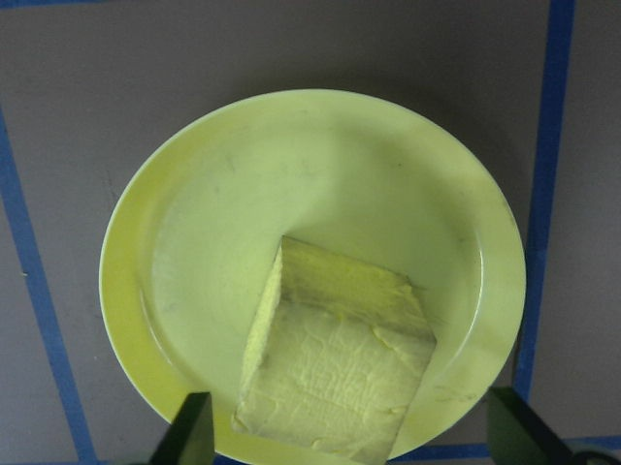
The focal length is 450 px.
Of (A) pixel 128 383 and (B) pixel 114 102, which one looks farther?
(A) pixel 128 383

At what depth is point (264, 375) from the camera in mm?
160

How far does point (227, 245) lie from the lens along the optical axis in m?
0.207

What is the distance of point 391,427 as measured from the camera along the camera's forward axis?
168 millimetres

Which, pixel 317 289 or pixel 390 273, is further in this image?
pixel 390 273

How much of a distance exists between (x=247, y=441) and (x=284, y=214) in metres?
0.120

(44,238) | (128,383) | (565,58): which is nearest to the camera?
(565,58)

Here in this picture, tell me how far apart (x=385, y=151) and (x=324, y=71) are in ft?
0.138

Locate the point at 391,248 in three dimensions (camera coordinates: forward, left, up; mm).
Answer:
(207, -36, -8)

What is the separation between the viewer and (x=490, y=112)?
19.1 centimetres

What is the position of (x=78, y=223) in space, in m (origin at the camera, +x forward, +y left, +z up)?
(0.207, 0.109, 0.004)

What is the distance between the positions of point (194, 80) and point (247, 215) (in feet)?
0.200

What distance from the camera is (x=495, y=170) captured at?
7.86 inches

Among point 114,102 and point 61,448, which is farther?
point 61,448

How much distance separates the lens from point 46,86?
7.32 inches

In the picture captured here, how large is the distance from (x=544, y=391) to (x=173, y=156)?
0.223m

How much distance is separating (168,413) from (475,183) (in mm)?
179

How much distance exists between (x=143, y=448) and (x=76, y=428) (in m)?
0.038

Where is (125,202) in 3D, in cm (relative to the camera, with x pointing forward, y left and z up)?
(18.7, 7.9, 1.2)

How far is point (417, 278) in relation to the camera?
0.694 feet

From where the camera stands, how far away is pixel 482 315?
0.703 ft

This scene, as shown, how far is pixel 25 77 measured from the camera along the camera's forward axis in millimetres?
185

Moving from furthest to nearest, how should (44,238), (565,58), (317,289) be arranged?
(44,238) > (565,58) > (317,289)
